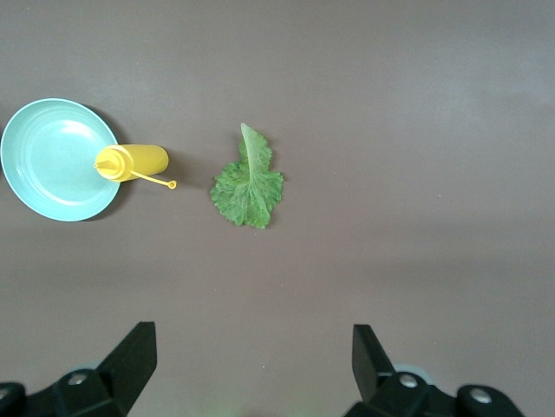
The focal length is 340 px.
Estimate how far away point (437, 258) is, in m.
0.59
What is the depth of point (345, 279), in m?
0.60
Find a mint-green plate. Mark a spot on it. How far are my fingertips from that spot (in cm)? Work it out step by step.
Where the fingertips would meet: pixel (257, 332), depth ≈ 16.4 cm
Mint-green plate: pixel (55, 138), depth ≈ 55.5 cm
Forward = object depth − fingertip depth = 55.5 − 16.4 = 39.1 cm
Right of the fingertips ≈ -36.4 cm
Down from the fingertips ≈ -17.9 cm
Total distance = √(forward² + right² + down²) = √(39.1² + (-36.4)² + (-17.9)²) = 56.3 cm
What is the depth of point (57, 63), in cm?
53.7
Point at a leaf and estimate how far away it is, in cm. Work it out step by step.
Pixel: (245, 195)
Edges: (231, 222), (268, 146)
Apparent span = √((268 − 231)² + (222 − 146)²) = 85 px
Real span ≈ 14.3 cm
Depth = focal length × real span / apparent span = 340 × 14.3 / 85 = 57.2 cm
